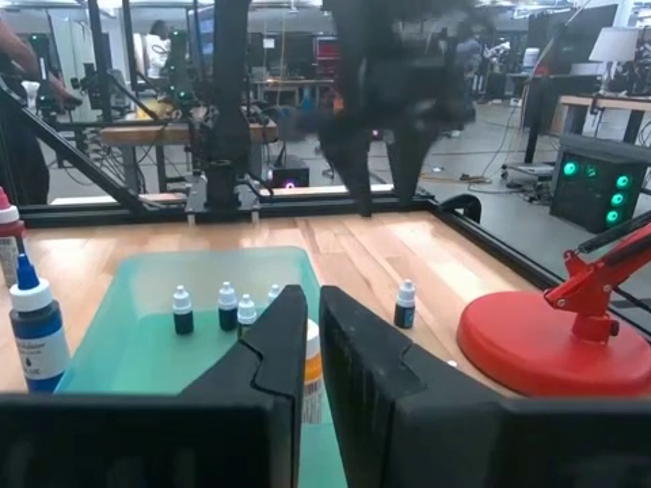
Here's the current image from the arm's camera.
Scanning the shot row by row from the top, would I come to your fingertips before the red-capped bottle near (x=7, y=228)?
No.
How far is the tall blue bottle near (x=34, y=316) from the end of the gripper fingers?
236 millimetres, roughly.
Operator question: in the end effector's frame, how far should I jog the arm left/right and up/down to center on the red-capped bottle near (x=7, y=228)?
Move 236 millimetres to the left and 63 millimetres down.
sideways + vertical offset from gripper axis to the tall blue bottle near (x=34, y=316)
In the gripper frame, pointing the fingers straight at the tall blue bottle near (x=34, y=316) calls for a shift of 161 millimetres to the left and 86 millimetres down.
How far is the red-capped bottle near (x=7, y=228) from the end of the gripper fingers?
358 millimetres, roughly.
